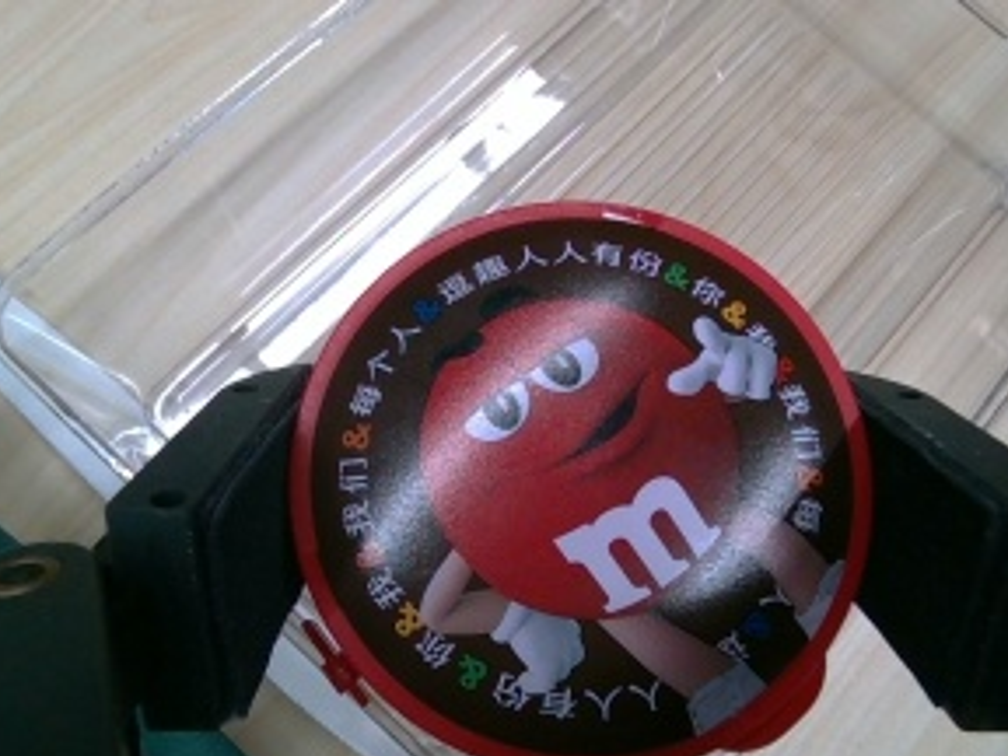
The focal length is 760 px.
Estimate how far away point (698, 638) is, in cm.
8.1
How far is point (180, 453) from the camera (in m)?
0.079
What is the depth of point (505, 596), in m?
0.081
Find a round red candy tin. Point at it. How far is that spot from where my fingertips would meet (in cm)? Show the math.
Where the fingertips would meet: pixel (582, 470), depth ~ 11.4 cm
Round red candy tin: pixel (582, 449), depth ~ 8.3 cm
Ahead = object depth - fingertip depth = 8.3 - 11.4 = -3.1 cm
Right of the fingertips ~ -0.3 cm
Down from the fingertips ~ -0.4 cm
Straight-line distance = sqrt(ahead**2 + right**2 + down**2) = sqrt((-3.1)**2 + (-0.3)**2 + (-0.4)**2) = 3.1 cm
